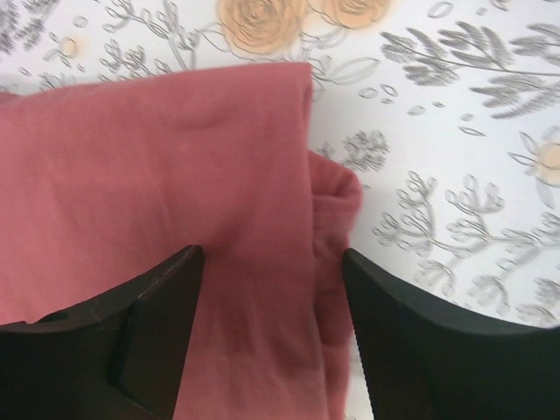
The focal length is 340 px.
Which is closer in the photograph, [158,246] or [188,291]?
[188,291]

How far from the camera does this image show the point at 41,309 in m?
0.17

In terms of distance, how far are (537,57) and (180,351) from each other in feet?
0.58

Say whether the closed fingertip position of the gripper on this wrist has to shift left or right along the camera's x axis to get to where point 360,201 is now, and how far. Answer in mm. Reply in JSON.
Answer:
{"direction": "right", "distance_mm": 39}

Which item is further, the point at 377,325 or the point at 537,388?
the point at 377,325

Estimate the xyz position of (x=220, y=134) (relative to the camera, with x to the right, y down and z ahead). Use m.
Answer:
(-0.022, -0.032, 0.140)

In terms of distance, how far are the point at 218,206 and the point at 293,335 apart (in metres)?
0.06

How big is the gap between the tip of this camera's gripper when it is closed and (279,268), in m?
0.01

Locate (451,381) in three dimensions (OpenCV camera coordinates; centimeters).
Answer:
(3.1, 2.9, 6.0)

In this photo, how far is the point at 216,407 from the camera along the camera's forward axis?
0.15 m

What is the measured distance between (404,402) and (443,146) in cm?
10.4

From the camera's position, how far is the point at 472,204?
14.4 centimetres

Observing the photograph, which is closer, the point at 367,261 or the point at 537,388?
the point at 537,388

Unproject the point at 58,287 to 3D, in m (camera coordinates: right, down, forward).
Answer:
(-0.104, 0.036, 0.164)

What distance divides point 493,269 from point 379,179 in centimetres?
6.2

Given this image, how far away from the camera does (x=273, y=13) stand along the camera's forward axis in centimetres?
14.8

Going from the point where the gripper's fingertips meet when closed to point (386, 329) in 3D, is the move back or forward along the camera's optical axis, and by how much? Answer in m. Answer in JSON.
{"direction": "back", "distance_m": 0.057}

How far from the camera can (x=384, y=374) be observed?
0.09 meters

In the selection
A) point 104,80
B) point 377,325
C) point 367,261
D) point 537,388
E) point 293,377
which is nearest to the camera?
point 537,388

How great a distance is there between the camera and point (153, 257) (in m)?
0.15

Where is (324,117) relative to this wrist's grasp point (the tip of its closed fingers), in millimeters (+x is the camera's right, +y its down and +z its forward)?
(24, -60, 1)

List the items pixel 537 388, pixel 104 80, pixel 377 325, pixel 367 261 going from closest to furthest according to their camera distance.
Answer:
pixel 537 388
pixel 377 325
pixel 367 261
pixel 104 80

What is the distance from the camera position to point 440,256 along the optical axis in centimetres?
14.9

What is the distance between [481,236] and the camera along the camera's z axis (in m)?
0.14

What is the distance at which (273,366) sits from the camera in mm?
145

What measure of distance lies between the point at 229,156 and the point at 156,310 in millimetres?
69

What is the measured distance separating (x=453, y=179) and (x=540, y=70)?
0.171 ft
